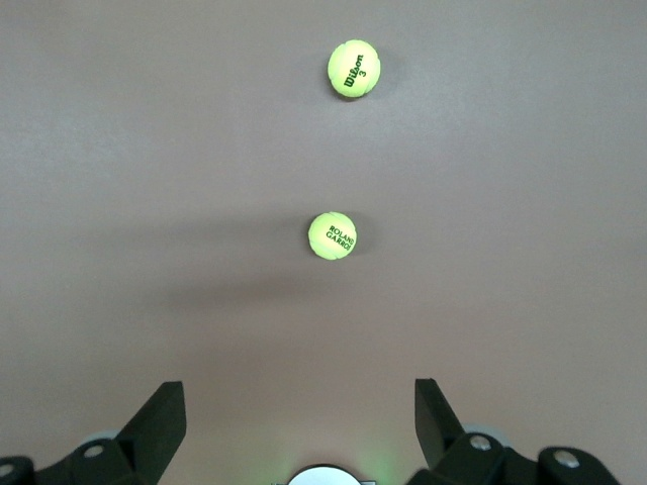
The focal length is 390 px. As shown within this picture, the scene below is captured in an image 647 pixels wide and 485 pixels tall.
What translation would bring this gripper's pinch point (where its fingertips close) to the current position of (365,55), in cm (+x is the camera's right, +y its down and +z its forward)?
(6.0, -29.6, 32.3)

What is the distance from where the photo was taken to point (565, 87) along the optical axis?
546 millimetres

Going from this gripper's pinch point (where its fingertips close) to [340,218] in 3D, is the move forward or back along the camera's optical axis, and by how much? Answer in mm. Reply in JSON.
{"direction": "forward", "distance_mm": 391}

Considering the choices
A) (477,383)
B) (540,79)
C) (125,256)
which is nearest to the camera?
(540,79)

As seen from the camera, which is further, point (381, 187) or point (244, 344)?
point (244, 344)

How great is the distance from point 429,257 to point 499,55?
30.2cm

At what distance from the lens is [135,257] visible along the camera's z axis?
2.010 feet

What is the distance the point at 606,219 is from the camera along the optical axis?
0.587 m

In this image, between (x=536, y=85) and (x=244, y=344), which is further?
(x=244, y=344)

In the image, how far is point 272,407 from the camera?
66.9 centimetres

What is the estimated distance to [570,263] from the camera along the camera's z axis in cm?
60.3

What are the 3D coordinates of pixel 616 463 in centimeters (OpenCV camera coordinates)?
(51.0, 38.5, 68.3)

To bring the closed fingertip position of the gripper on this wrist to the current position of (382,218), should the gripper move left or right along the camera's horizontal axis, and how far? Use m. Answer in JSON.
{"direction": "right", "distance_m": 0.097}

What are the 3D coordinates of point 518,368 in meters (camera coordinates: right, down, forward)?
(0.319, 0.206, 0.645)

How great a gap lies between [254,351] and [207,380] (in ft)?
0.324

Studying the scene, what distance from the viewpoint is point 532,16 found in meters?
0.526

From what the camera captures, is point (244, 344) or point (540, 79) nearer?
point (540, 79)

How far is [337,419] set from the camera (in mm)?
673

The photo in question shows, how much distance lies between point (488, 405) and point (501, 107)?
0.483 metres

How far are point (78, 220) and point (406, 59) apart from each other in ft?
1.791

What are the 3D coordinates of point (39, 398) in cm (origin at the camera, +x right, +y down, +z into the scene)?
(-49.6, 26.8, 67.2)

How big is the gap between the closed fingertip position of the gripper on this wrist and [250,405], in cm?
56.3

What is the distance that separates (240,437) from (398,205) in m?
0.485

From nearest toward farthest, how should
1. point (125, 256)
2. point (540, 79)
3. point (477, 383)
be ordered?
point (540, 79) → point (125, 256) → point (477, 383)

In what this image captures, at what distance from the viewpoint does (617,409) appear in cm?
65.9

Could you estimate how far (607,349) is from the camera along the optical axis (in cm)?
63.4

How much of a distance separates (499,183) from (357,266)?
24.6cm
